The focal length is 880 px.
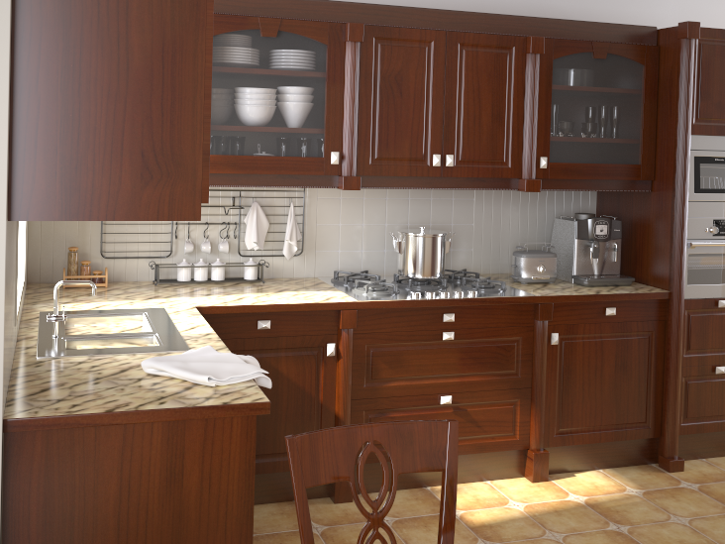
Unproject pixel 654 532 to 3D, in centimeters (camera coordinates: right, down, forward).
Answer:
(111, 98, 352)

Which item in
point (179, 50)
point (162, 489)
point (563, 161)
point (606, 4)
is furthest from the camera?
point (606, 4)

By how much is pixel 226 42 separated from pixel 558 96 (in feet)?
5.00

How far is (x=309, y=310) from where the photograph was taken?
3.49 metres

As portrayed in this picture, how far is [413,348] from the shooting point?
3719mm

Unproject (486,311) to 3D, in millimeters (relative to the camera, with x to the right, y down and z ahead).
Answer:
(530, 165, 3804)

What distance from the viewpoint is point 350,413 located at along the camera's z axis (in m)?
3.64

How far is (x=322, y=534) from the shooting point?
3.38 meters

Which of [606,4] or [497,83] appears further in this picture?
[606,4]

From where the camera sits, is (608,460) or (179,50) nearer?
(179,50)

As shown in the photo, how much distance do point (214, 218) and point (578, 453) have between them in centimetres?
195

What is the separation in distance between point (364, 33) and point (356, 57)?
118 millimetres

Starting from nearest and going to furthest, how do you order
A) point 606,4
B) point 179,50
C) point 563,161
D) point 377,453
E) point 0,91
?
point 377,453
point 0,91
point 179,50
point 563,161
point 606,4

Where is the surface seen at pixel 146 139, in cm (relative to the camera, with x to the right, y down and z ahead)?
(-51, -31, 203)

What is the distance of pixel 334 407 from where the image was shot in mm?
3634

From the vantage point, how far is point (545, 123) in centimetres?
390

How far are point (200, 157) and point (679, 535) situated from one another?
248 cm

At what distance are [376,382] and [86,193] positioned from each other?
1930 millimetres

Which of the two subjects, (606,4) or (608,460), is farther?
(606,4)

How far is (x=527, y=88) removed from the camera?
12.6ft

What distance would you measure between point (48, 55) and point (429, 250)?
2233mm

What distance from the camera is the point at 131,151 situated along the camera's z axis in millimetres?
2021

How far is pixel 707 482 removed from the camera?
4.04m
